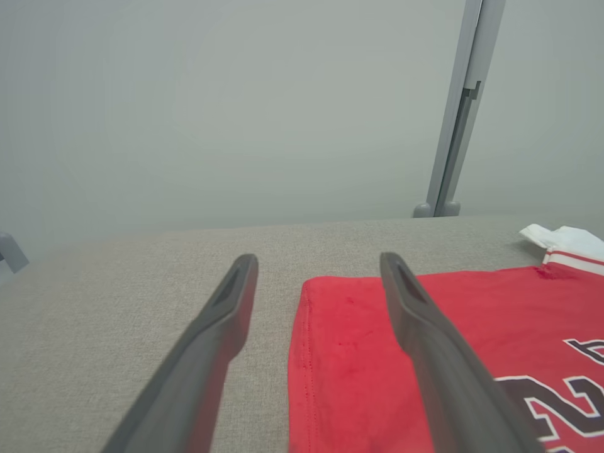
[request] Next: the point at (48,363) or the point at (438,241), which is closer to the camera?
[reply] point at (48,363)
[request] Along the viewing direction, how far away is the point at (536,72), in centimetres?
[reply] 57.5
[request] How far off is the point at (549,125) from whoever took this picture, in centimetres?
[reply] 62.9
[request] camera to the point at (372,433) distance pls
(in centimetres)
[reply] 18.6
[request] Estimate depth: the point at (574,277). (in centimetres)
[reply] 28.5
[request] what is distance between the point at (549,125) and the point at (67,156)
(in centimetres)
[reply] 99.9
